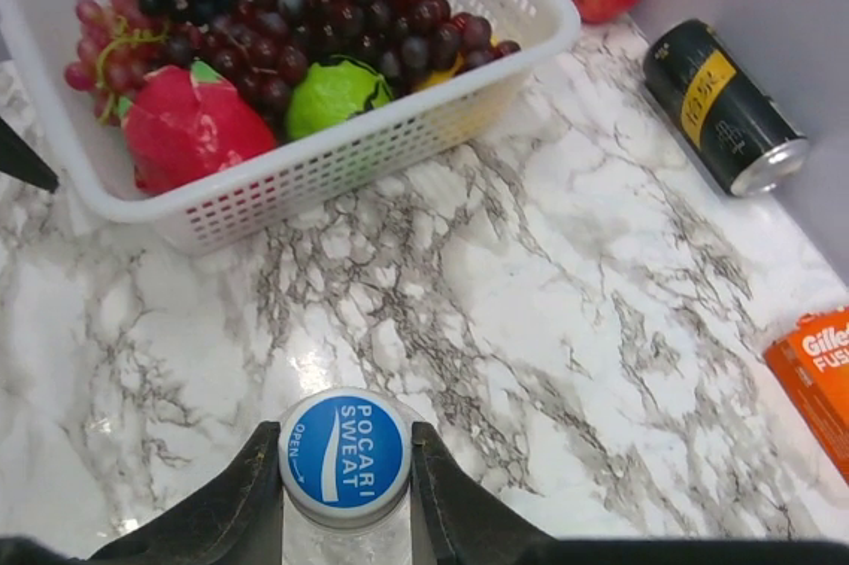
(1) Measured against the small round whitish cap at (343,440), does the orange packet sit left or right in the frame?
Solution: Right
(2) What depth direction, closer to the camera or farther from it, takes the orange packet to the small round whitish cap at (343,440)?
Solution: Closer
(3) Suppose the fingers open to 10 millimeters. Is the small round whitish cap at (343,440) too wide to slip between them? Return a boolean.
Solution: True
